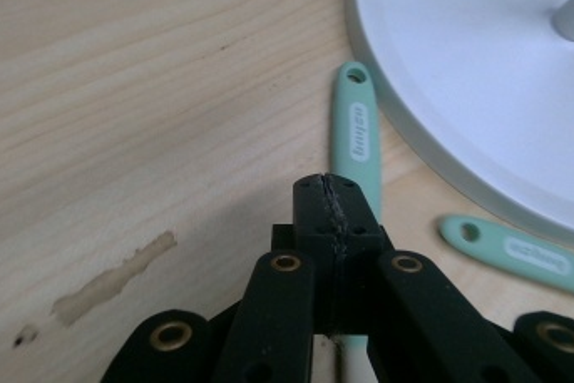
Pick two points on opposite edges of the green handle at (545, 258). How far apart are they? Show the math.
Actual size: about 1.4 cm
Edges: (538, 280), (551, 244)
Apparent size = sqrt((551 - 538)^2 + (280 - 244)^2) = 38 px
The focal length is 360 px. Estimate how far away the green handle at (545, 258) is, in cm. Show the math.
Distance from the camera = focal length * actual size / apparent size = 360 * 1.4 / 38 = 13.3 cm
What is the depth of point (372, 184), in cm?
12.7
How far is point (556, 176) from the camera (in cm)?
13.6
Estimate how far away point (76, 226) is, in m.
0.11
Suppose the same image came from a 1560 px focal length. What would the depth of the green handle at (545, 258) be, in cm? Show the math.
Distance from the camera = focal length * actual size / apparent size = 1560 * 1.4 / 38 = 57.5 cm
